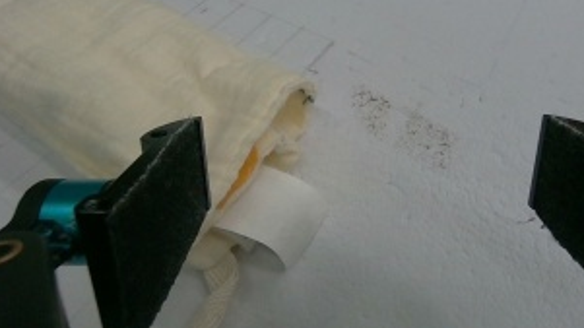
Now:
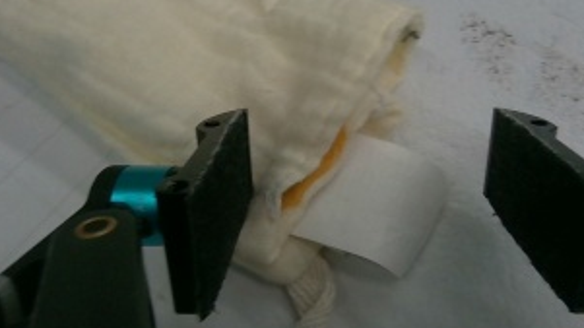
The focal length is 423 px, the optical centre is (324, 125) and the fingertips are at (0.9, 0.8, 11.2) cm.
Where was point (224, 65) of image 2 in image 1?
[167, 110]
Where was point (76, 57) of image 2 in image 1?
[59, 105]
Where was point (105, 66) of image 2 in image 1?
[78, 110]
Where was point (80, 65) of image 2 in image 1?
[61, 110]
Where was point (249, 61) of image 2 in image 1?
[185, 108]
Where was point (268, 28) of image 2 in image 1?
[202, 88]
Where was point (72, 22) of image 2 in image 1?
[59, 82]
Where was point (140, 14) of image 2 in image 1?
[112, 79]
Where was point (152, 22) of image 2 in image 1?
[120, 85]
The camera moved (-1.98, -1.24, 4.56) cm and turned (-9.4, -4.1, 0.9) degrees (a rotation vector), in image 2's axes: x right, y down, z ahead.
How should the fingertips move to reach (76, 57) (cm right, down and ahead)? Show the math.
In image 1: (59, 105)
Lens distortion: small
Without the rotation = (59, 105) rotated by (9.4, 4.1, -0.9) degrees = (94, 40)
Shift in x = 94 - 76 = 18 px
Pixels from centre = 94 - 324 = -230 px
Depth = (focal length · move right - pixels from centre · move ahead) / shift = (423 · (-1.98) - (-230) · 4.56) / 18 = (-837.54 - (-1048.8)) / 18 = 211.26 / 18 = 11.7 cm
Right of the camera = (x - centre x) · depth / focal length = (76 - 324) · 11.7 / 423 = -6.9 cm
Down from the camera = (y - centre y) · depth / focal length = (57 - 125) · 11.7 / 423 = -1.9 cm
Offset = (right, down, depth) - fingertips = (-6.9, -1.9, 11.7) - (0.9, 0.8, 11.2) = (-7.8, -2.7, 0.5) cm
Would closing now pinch that exact spot? no
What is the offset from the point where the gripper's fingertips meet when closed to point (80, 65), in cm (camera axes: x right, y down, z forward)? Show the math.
In image 1: (61, 110)
Lens distortion: small, but there's too little parallax to triangulate reliably
Depth ≈ 12.2 cm
Right of the camera = (x - centre x) · depth / focal length = (80 - 324) · 12.2 / 423 = -7.0 cm
Down from the camera = (y - centre y) · depth / focal length = (65 - 125) · 12.2 / 423 = -1.7 cm
Offset = (right, down, depth) - fingertips = (-7.0, -1.7, 12.2) - (0.9, 0.8, 11.2) = (-7.9, -2.5, 1.0) cm
Would closing now pinch that exact spot? no
